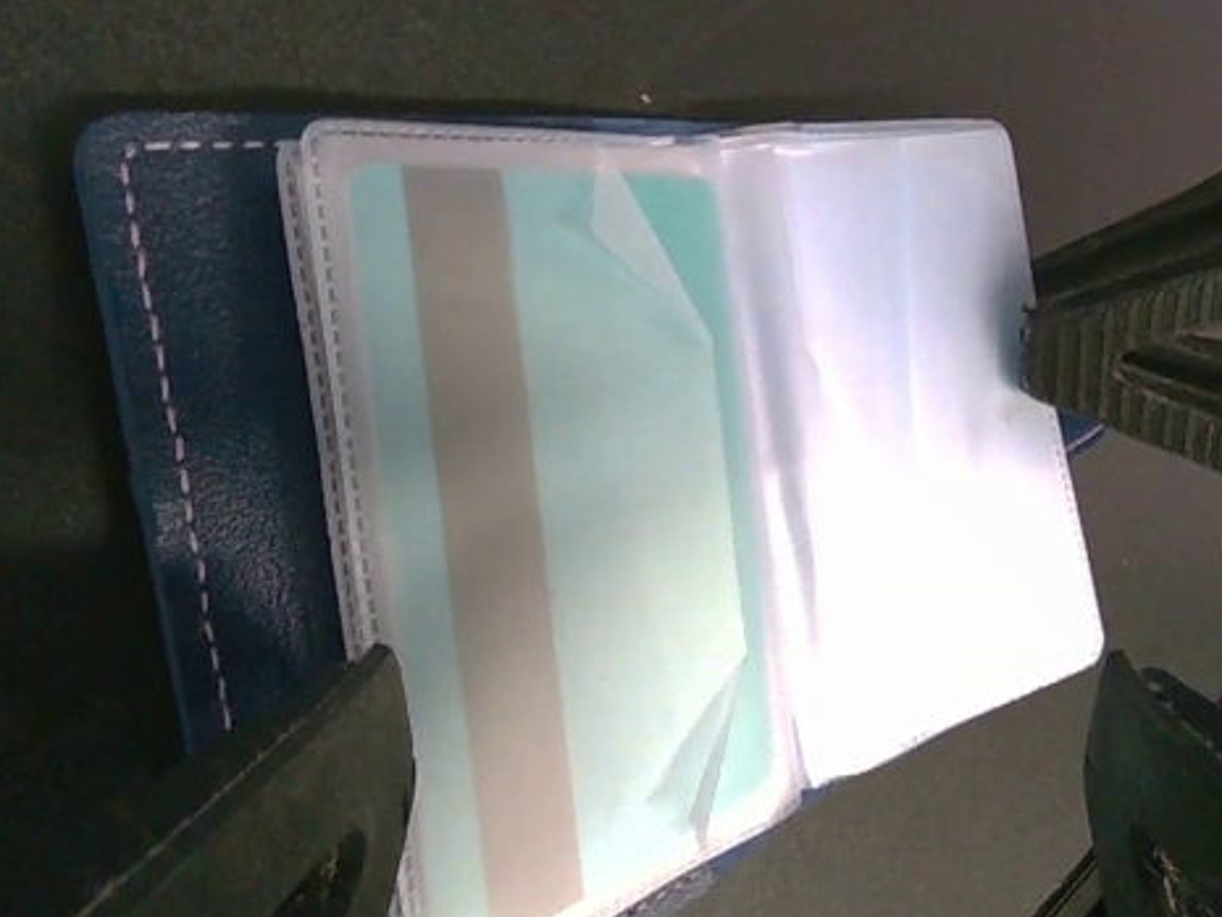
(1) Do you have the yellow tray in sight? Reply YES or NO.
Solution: NO
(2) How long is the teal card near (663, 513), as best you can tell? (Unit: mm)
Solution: 86 mm
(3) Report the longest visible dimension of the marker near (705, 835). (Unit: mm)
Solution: This photo doesn't show any marker.
